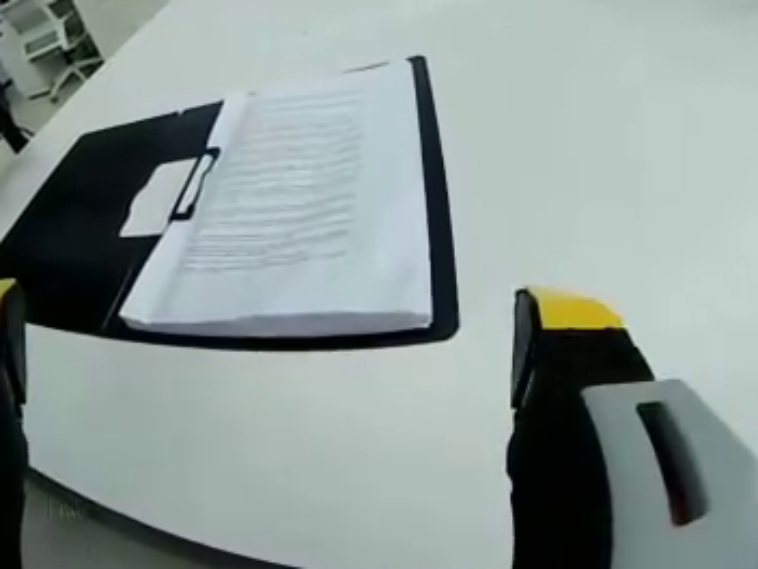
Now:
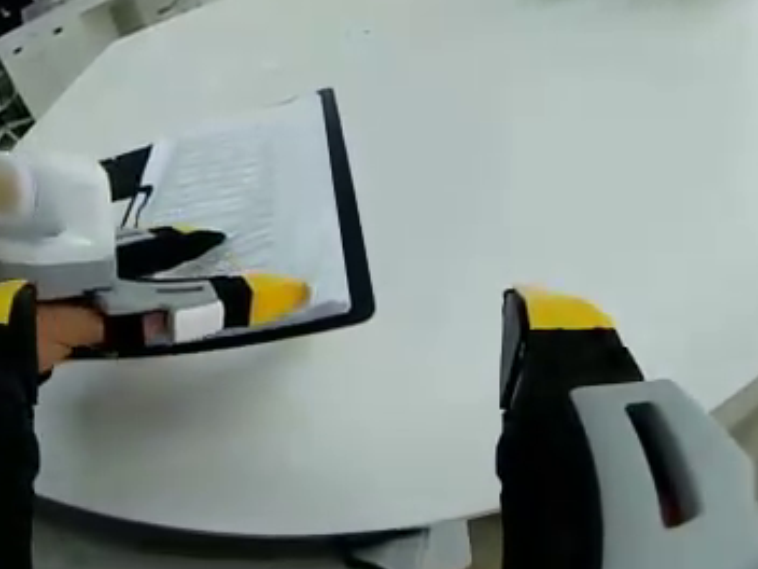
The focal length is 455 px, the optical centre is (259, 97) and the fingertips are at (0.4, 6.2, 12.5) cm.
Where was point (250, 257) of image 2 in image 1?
[322, 245]
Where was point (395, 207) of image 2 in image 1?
[488, 202]
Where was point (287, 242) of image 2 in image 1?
[365, 231]
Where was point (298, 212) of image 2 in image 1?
[380, 194]
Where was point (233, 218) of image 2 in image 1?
[307, 195]
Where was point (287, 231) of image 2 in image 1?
[366, 217]
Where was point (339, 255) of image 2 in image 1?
[424, 254]
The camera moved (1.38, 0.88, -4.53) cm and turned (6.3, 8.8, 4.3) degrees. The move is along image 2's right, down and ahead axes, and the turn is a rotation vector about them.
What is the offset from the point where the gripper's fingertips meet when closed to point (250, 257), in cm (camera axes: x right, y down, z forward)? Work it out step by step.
Same point in image 1: (322, 245)
Lens distortion: small
Corrected for the turn = (322, 245) rotated by (-6.3, -8.8, -4.3) degrees = (266, 298)
Disparity in y = 298 - 257 = 41 px
Pixels from centre = 298 - 97 = 201 px
Depth = (focal length * move down - pixels from centre * move ahead) / disparity = (455 * 0.88 - 201 * (-4.53)) / 41 = (400.4 - (-910.53)) / 41 = 1310.93 / 41 = 32.0 cm
Right of the camera ~ -0.6 cm
Down from the camera ~ 11.8 cm
From the fingertips = (right, down, depth) - fingertips = (-0.6, 11.8, 32.0) - (0.4, 6.2, 12.5) = (-1.0, 5.6, 19.5) cm
If I closed now, would that point be between the fingertips? no
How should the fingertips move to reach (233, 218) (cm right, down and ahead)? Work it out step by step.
Same point in image 1: (307, 195)
Lens distortion: small
Corrected for the turn = (307, 195) rotated by (-6.3, -8.8, -4.3) degrees = (247, 247)
Disparity in y = 247 - 218 = 29 px
Pixels from centre = 247 - 97 = 150 px
Depth = (focal length * move down - pixels from centre * move ahead) / disparity = (455 * 0.88 - 150 * (-4.53)) / 29 = (400.4 - (-679.5)) / 29 = 1079.9 / 29 = 37.2 cm
Right of the camera ~ -2.1 cm
Down from the camera ~ 10.2 cm
From the fingertips = (right, down, depth) - fingertips = (-2.1, 10.2, 37.2) - (0.4, 6.2, 12.5) = (-2.5, 4.0, 24.7) cm
If I closed now, would that point be between the fingertips? no
